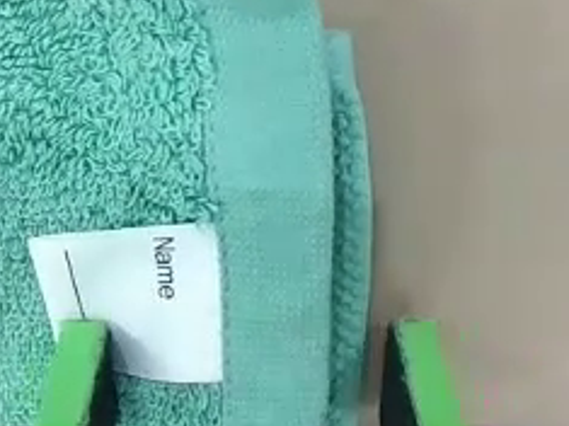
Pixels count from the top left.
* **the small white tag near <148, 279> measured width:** 3.0 centimeters
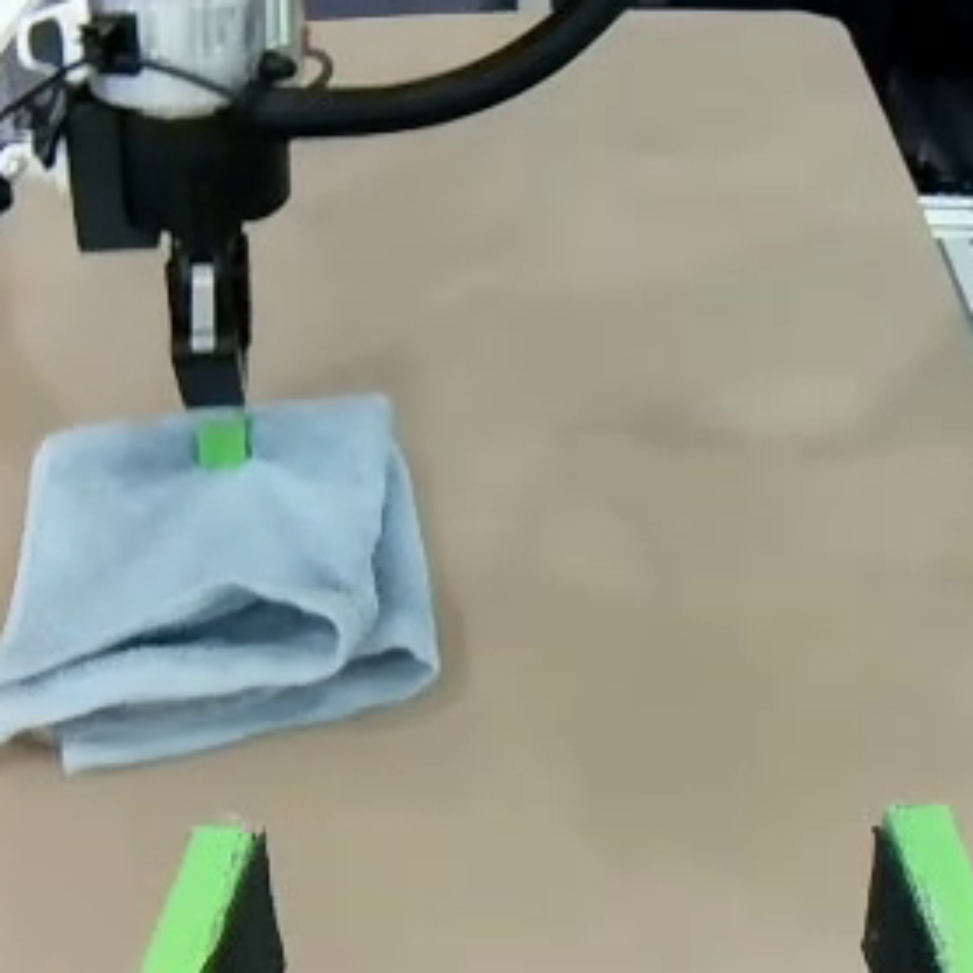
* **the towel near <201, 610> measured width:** 18.4 centimeters
